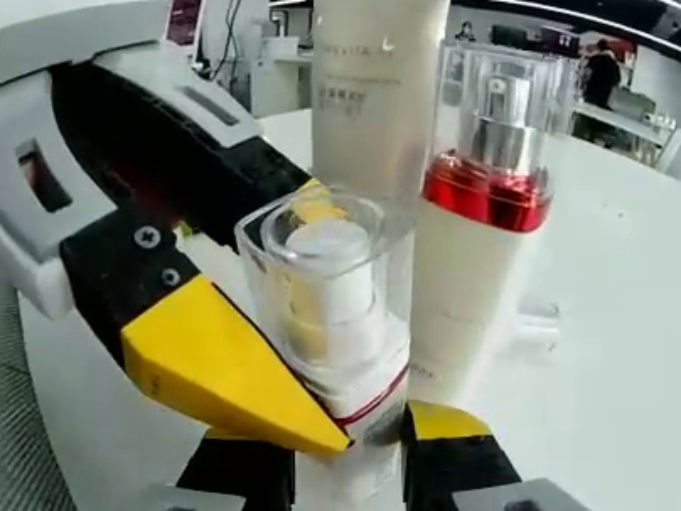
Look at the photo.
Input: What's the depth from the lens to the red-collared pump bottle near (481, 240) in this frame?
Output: 94 mm
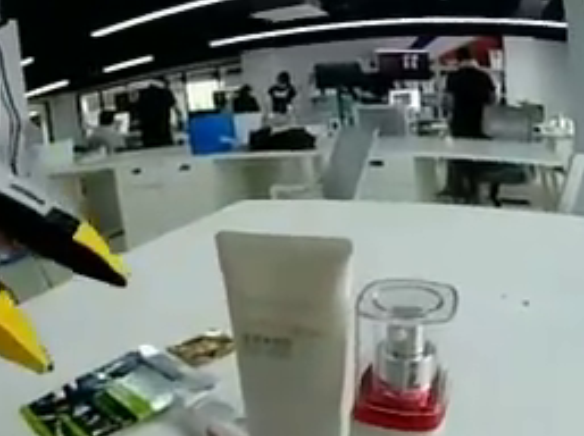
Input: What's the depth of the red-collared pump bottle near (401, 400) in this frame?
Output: 173 mm
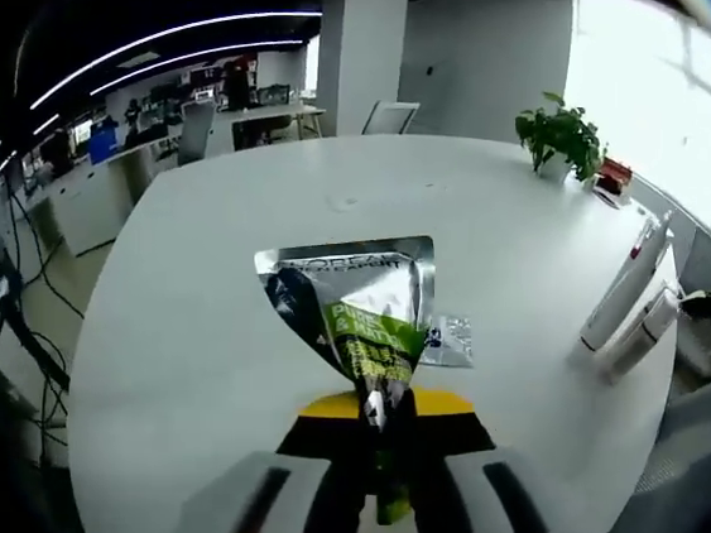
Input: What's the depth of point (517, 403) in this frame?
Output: 181 mm
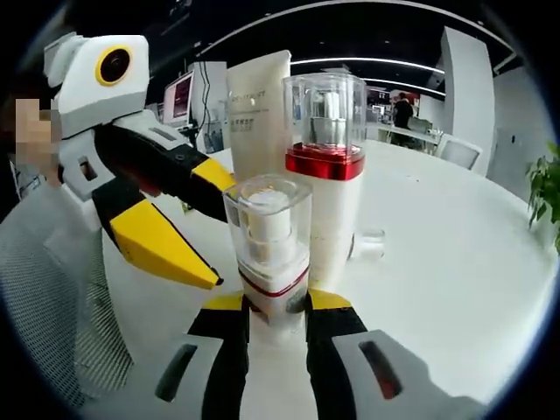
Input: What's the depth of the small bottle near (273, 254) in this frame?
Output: 69 mm
